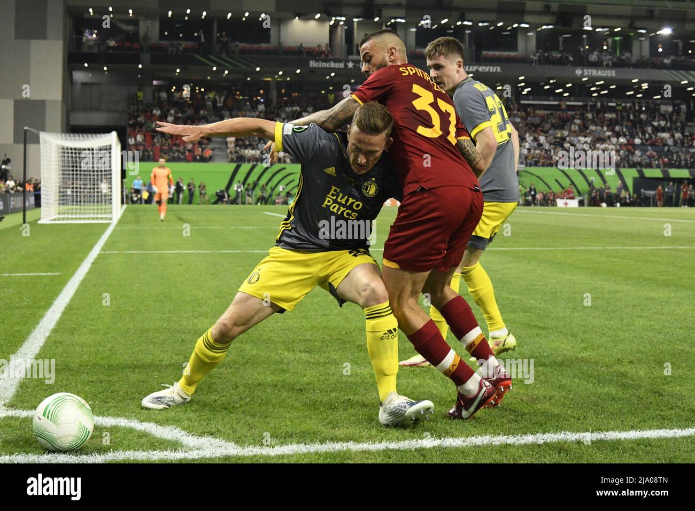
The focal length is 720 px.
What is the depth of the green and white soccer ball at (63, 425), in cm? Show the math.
Opposite edges: (32, 422), (94, 422)
Physical size: about 30.0 cm
Size in pixels = 94 - 32 = 62 px
Distance from the camera = focal length * physical size / size in pixels = 720 * 30.0 / 62 = 348.4 cm
